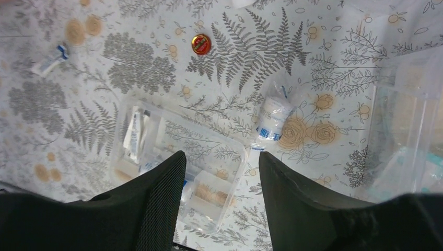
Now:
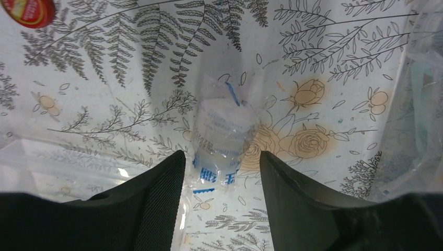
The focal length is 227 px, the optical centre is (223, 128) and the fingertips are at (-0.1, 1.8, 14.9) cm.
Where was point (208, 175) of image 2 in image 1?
[264, 133]
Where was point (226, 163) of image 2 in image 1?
[275, 126]
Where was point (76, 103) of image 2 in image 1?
[200, 92]
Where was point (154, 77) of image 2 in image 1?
[245, 83]
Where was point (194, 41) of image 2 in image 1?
[269, 68]
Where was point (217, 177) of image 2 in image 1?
[269, 134]
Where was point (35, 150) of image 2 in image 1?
[166, 117]
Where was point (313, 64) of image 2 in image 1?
[327, 86]
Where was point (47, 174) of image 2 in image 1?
[165, 134]
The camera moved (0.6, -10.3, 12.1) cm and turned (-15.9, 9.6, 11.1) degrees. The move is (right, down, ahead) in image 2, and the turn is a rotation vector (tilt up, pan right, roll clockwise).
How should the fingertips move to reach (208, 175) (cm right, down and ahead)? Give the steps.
Same point in image 1: (264, 133)
Lens distortion: small
Corrected for the turn = (264, 133) rotated by (15.9, -9.6, -11.1) degrees = (220, 65)
Parallax in y = 65 - 175 = -110 px
Pixels from centre = 65 - 128 = -63 px
Depth = (focal length × move down - pixels from centre × move ahead) / parallax = (227 × (-10.3) - (-63) × 12.1) / (-110) = (-2338.1 - (-762.3)) / (-110) = -1575.8 / (-110) = 14.3 cm
Right of the camera = (x - centre x) × depth / focal length = (208 - 223) × 14.3 / 227 = -0.9 cm
Down from the camera = (y - centre y) × depth / focal length = (175 - 128) × 14.3 / 227 = 3.0 cm
From the fingertips = (right, down, depth) - fingertips = (-0.9, 3.0, 14.3) - (-0.1, 1.8, 14.9) = (-0.8, 1.2, -0.6) cm
Between the fingers? yes
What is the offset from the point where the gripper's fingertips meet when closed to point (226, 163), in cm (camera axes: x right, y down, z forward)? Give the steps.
Same point in image 1: (275, 126)
Lens distortion: small
Corrected for the turn = (275, 126) rotated by (15.9, -9.6, -11.1) degrees = (230, 56)
Parallax in y = 56 - 163 = -107 px
Pixels from centre = 56 - 128 = -72 px
Depth = (focal length × move down - pixels from centre × move ahead) / parallax = (227 × (-10.3) - (-72) × 12.1) / (-107) = (-2338.1 - (-871.2)) / (-107) = -1466.9 / (-107) = 13.7 cm
Right of the camera = (x - centre x) × depth / focal length = (226 - 223) × 13.7 / 227 = 0.2 cm
Down from the camera = (y - centre y) × depth / focal length = (163 - 128) × 13.7 / 227 = 2.1 cm
From the fingertips = (right, down, depth) - fingertips = (0.2, 2.1, 13.7) - (-0.1, 1.8, 14.9) = (0.3, 0.3, -1.2) cm
Between the fingers? yes
